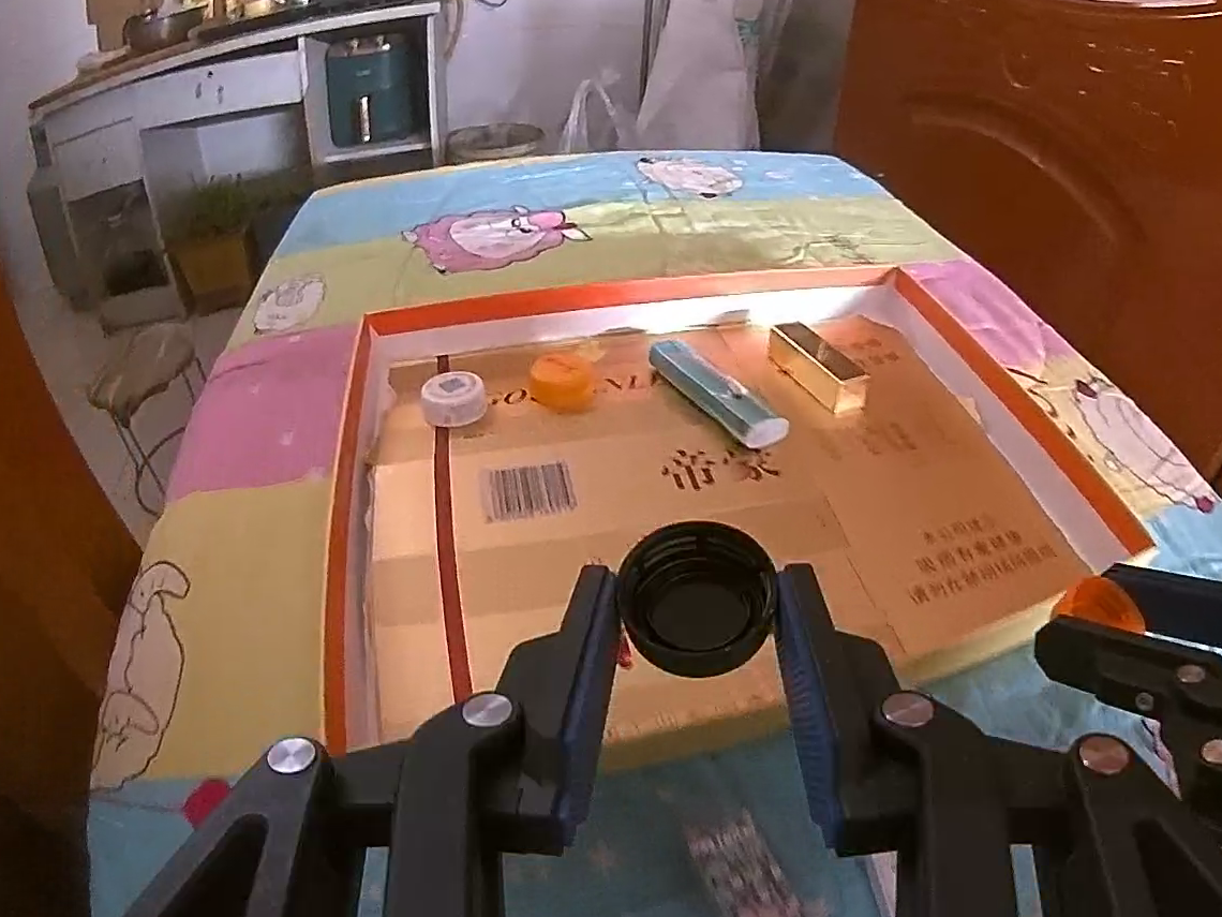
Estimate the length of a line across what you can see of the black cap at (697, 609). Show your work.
True span ~ 3.0 cm
Endpoints: (697, 521), (697, 679)
Span in the image = 679 - 521 = 158 px
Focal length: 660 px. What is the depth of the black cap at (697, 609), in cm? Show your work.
Depth = focal length * true span / span in the image = 660 * 3.0 / 158 = 12.5 cm
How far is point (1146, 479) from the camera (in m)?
0.297
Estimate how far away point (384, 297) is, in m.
0.367
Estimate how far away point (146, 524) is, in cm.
91.9
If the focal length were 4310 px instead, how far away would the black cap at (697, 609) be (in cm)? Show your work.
Depth = focal length * true span / span in the image = 4310 * 3.0 / 158 = 81.8 cm
